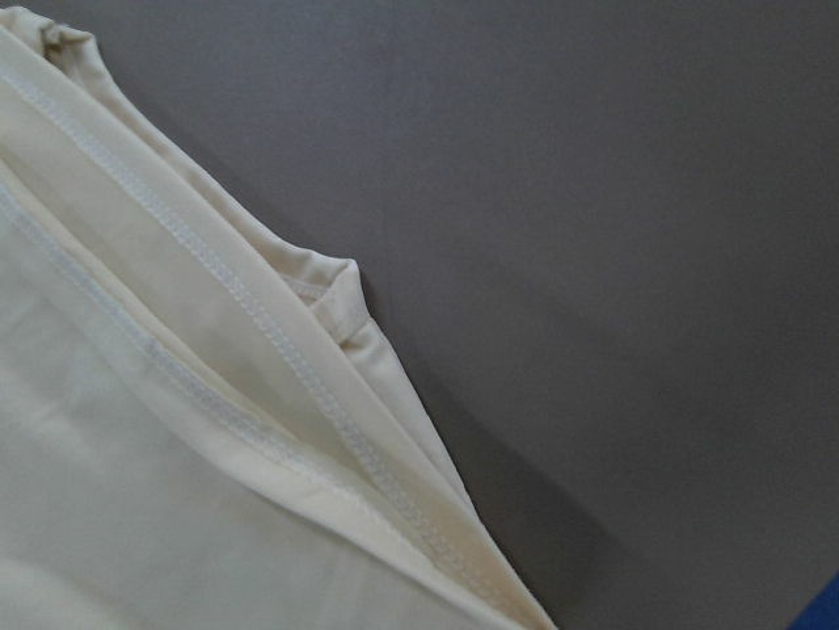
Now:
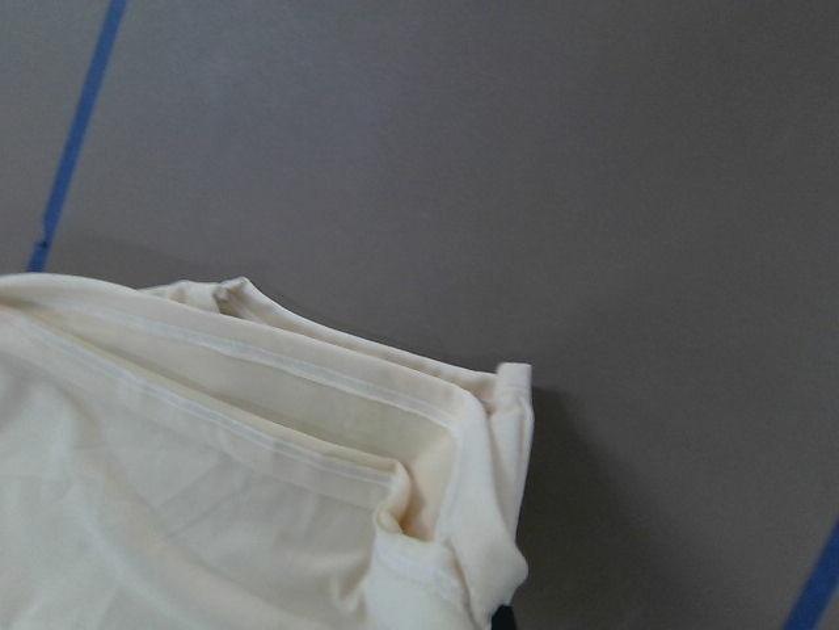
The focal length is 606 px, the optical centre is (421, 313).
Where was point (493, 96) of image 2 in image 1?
out of view
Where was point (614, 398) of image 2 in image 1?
[551, 341]
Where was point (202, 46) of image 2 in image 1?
out of view
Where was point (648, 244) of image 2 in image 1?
[648, 162]
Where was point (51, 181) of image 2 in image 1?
out of view
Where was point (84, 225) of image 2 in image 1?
out of view
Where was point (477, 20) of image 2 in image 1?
out of view
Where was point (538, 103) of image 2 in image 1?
out of view
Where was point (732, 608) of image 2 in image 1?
out of view
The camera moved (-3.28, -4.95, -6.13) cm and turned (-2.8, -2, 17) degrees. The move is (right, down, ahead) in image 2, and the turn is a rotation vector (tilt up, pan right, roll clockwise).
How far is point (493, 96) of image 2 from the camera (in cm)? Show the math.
In image 1: out of view, so can't triangulate
Estimated depth ≈ 26.4 cm
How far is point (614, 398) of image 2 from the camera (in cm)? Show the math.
In image 1: (551, 341)
Lens distortion: small
With the camera's turn undone = (551, 341) rotated by (2.8, 2, -17) degrees = (571, 269)
Disparity in y = 269 − 398 = -129 px
Pixels from centre = 269 − 313 = -44 px
Depth = (focal length × move down − pixels from centre × move ahead) / disparity = (606 × (-4.95) − (-44) × (-6.13)) / (-129) = (-2999.7 − 269.72) / (-129) = -3269.42 / (-129) = 25.3 cm
